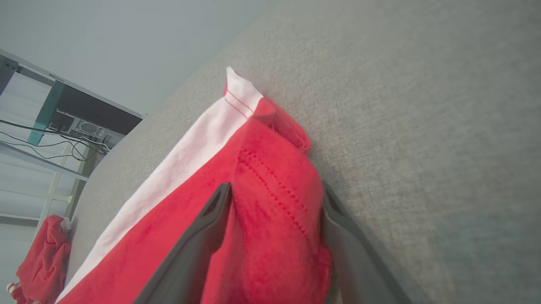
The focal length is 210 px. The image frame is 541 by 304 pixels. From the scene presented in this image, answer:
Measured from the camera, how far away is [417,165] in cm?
6.9

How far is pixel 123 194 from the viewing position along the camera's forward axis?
0.783ft

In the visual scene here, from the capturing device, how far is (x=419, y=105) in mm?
74

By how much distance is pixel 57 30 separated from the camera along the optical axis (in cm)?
44.8

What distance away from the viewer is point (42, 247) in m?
0.32

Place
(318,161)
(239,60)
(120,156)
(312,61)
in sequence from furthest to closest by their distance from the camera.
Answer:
(120,156) > (239,60) > (312,61) > (318,161)

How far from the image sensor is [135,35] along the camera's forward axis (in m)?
0.48

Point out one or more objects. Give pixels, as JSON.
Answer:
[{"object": "red hem", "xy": [274, 203]}]

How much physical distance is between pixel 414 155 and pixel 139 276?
16.8cm

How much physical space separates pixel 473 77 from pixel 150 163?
0.24 meters

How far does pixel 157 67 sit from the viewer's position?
56.5cm

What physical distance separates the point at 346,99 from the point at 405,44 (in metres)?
0.03

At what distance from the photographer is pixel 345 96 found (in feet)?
0.31

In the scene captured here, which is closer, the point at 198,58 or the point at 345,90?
the point at 345,90

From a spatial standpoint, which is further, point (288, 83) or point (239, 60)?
point (239, 60)

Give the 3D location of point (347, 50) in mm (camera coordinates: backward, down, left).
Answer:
(-104, -60, -39)

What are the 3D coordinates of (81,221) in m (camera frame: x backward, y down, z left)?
(-0.332, 0.084, 0.308)

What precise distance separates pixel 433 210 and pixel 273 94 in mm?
100
